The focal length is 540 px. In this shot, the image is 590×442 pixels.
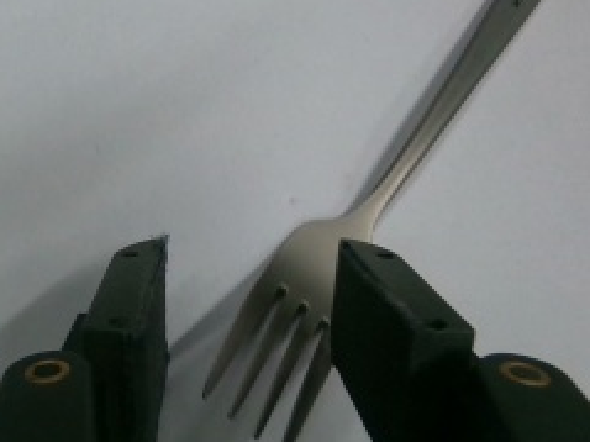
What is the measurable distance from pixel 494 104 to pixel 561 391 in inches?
4.36

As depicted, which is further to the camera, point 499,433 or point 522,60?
point 522,60

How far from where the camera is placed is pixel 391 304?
8.1 centimetres

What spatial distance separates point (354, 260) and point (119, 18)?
0.301 feet

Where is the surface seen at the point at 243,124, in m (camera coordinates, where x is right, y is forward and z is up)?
(-0.013, 0.137, 0.024)

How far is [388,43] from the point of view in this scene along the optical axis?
0.531ft

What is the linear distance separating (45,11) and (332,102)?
78 millimetres

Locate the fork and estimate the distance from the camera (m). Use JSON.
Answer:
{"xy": [299, 334], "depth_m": 0.112}

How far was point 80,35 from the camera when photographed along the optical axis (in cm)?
13.2

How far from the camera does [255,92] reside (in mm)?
141

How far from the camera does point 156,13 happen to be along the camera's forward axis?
141mm

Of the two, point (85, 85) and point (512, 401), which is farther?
point (85, 85)

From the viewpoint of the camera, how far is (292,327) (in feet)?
0.379

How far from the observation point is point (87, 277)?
11.0 centimetres

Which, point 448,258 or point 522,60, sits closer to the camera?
point 448,258

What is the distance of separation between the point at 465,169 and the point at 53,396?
0.124 m

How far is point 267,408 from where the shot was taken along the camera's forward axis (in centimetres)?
11.2

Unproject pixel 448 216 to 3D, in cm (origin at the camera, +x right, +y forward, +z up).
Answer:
(3.8, 14.6, 0.1)
